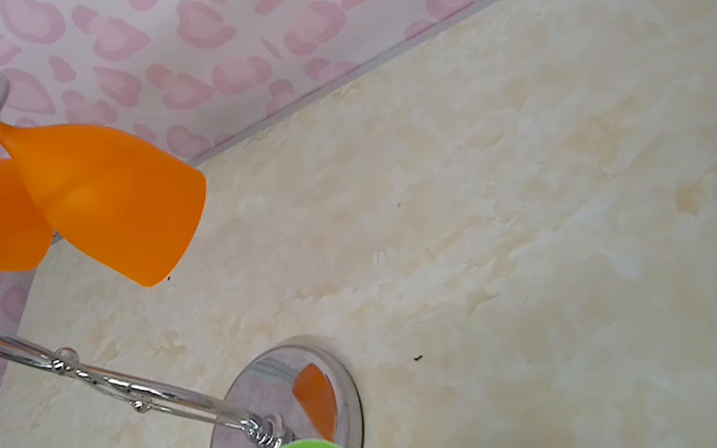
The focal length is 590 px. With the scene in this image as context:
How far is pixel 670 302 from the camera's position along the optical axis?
0.364m

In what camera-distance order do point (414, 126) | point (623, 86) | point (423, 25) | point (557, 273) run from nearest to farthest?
1. point (557, 273)
2. point (623, 86)
3. point (414, 126)
4. point (423, 25)

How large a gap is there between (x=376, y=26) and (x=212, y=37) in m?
0.178

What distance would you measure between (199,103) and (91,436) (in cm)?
38.6

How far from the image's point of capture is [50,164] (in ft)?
1.062

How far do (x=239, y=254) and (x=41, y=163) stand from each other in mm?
298

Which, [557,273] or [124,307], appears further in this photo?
[124,307]

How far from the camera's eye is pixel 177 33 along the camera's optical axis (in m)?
0.626

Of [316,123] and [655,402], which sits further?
[316,123]

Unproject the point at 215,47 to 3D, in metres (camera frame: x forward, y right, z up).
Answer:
(0.644, -0.164, 0.184)

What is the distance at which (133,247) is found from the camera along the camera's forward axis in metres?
0.347

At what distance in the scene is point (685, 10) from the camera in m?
0.448

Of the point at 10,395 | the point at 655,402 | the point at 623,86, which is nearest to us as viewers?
the point at 655,402

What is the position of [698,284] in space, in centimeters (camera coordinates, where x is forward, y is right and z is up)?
(36.0, 19.1, -3.3)

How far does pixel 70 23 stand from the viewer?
0.614 m

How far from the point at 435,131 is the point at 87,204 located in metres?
0.308

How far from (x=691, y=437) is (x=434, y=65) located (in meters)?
0.358

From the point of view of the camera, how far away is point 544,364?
0.385 metres

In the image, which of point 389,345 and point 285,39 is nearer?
point 389,345

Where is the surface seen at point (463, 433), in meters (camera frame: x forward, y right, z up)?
(0.393, 0.066, -0.130)

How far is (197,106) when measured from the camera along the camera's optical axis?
28.05 inches

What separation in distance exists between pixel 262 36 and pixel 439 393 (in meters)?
0.406

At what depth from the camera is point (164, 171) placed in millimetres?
360
